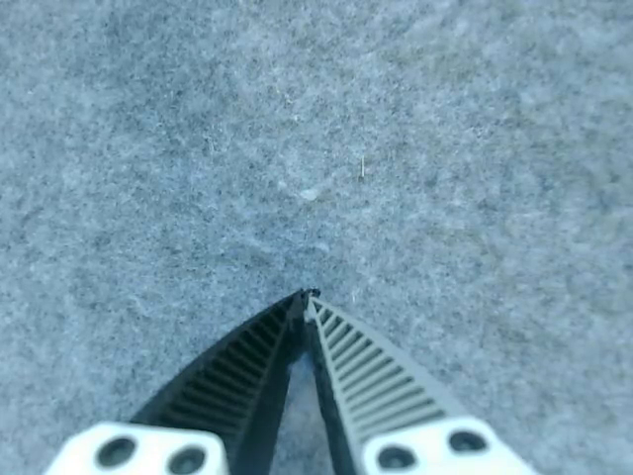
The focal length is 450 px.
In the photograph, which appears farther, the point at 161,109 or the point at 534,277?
the point at 161,109

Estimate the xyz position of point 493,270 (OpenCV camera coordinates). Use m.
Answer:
(0.050, 0.009, 0.127)

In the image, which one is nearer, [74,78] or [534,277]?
[534,277]

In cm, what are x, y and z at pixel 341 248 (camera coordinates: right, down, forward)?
(0.8, 0.3, 13.7)

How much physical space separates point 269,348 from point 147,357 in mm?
61

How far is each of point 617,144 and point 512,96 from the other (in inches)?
1.22

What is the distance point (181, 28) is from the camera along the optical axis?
15.6 centimetres

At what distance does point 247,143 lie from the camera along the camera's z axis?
0.147 metres

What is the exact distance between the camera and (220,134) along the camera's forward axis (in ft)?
0.490

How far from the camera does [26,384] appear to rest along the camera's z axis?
156 millimetres

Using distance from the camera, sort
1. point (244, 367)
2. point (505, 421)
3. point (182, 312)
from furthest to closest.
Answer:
point (182, 312) → point (505, 421) → point (244, 367)

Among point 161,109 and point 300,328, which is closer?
point 300,328

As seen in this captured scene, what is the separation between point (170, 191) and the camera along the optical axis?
15.1cm

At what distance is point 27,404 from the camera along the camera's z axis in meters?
0.156

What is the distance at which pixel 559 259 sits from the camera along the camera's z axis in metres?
0.124

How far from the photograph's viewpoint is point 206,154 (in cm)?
15.0

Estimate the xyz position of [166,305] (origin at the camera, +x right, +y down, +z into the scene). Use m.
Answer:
(-0.050, 0.022, 0.148)

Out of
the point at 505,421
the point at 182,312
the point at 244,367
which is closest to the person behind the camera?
the point at 244,367

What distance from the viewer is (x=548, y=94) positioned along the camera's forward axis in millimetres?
128

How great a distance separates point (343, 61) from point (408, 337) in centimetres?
8.8

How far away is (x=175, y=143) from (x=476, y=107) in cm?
9.7

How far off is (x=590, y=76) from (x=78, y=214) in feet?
0.552
